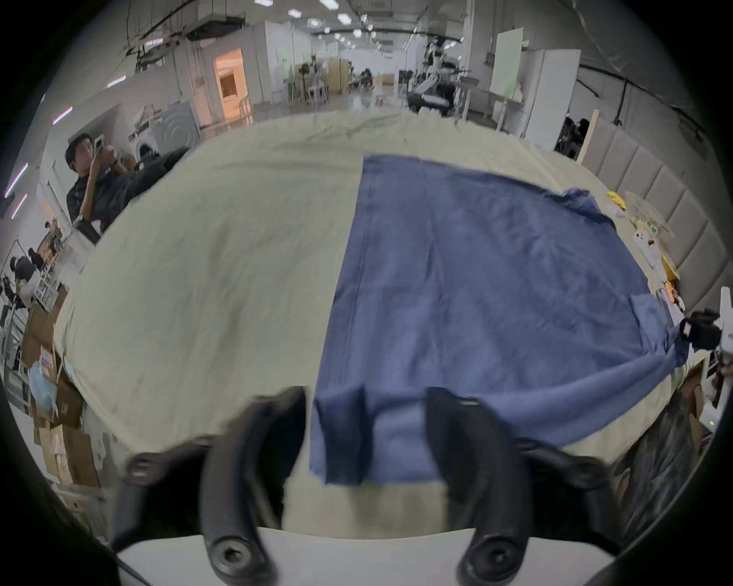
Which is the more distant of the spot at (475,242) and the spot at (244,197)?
the spot at (244,197)
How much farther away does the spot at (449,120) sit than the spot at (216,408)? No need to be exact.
50 cm
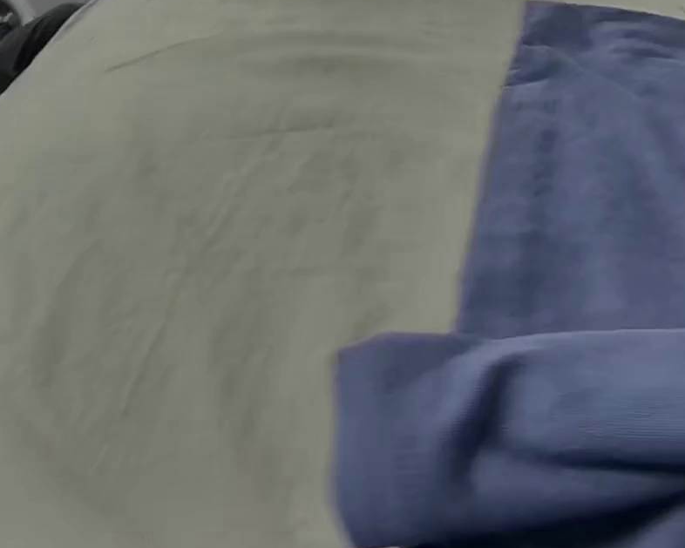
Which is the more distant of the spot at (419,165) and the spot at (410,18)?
the spot at (410,18)
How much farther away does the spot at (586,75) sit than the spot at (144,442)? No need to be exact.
6 cm
